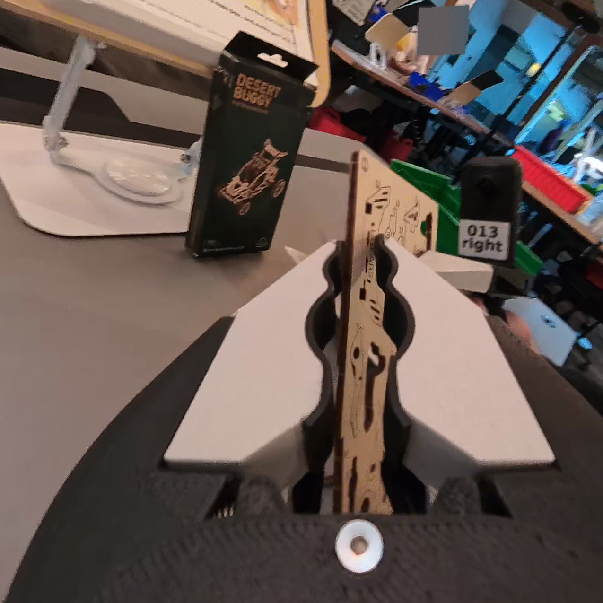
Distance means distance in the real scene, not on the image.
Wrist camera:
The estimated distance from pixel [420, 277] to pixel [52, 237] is 13 inches.
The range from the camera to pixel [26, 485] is 9 inches.
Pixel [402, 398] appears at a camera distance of 3 inches.
